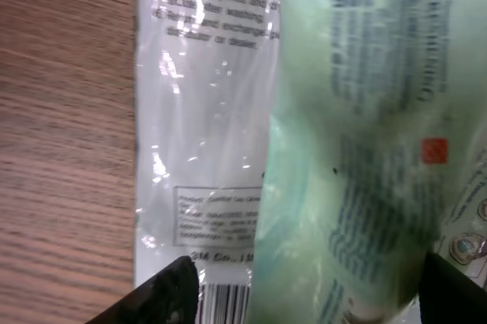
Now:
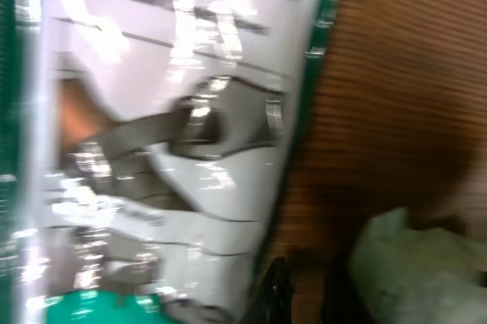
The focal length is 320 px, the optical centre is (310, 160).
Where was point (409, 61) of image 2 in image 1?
out of view
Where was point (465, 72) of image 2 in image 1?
out of view
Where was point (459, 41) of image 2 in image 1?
out of view
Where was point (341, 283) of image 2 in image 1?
on the gripper
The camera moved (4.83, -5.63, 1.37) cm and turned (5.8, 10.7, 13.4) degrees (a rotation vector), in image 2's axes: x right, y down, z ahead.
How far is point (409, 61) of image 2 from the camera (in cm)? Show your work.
In image 1: out of view, so can't triangulate
Estimated depth ≈ 10.7 cm
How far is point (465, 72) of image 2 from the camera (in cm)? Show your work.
In image 1: out of view, so can't triangulate
Estimated depth ≈ 11.4 cm
